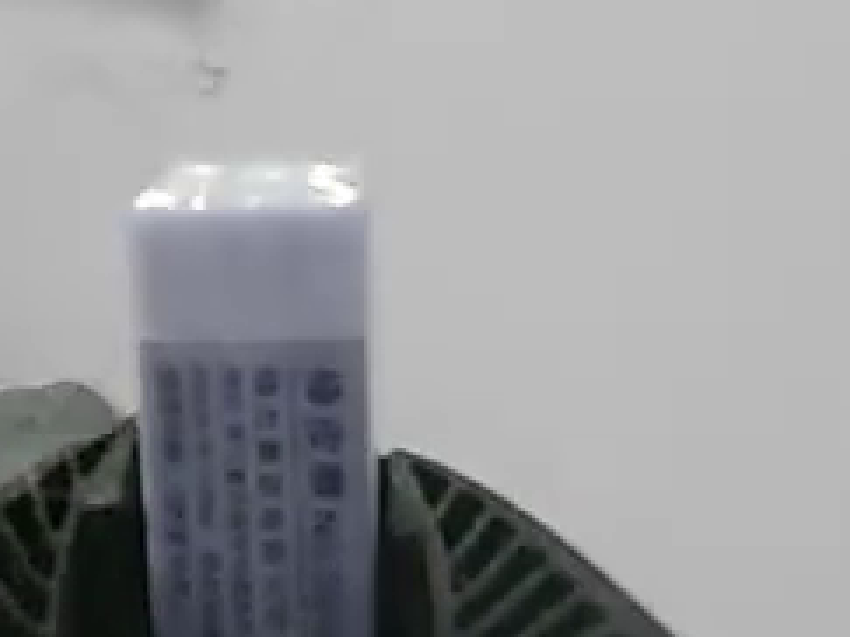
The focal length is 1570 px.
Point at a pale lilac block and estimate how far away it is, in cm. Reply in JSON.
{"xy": [257, 369], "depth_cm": 11.2}
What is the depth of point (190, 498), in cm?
11.5
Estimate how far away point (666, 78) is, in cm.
52.1
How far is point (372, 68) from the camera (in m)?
0.609
